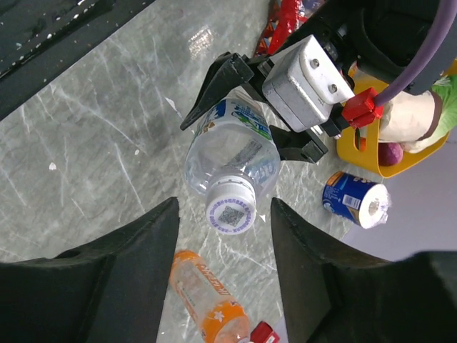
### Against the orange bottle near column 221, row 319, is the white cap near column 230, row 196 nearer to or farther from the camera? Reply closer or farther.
closer

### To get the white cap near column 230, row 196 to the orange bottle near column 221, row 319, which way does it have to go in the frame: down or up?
down

